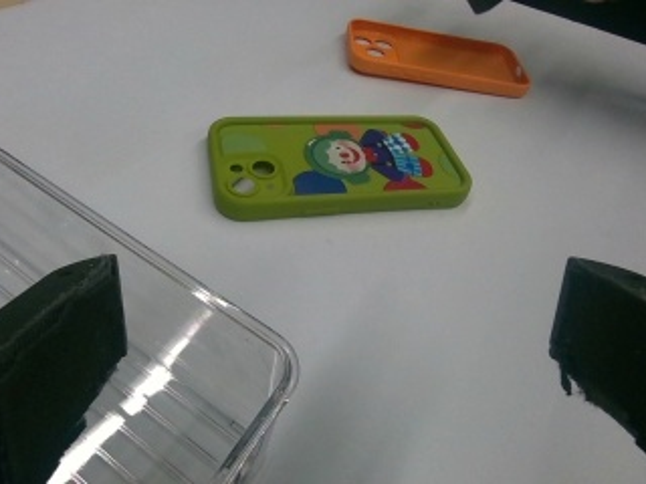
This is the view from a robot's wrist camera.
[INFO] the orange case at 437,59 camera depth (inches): 15
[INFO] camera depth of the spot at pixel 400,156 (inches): 11
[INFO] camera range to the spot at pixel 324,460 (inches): 6
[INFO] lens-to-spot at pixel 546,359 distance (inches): 8
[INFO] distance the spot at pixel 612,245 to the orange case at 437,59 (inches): 8
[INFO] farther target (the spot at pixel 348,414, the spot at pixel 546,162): spot at pixel 546,162
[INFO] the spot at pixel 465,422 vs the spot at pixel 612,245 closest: spot at pixel 465,422
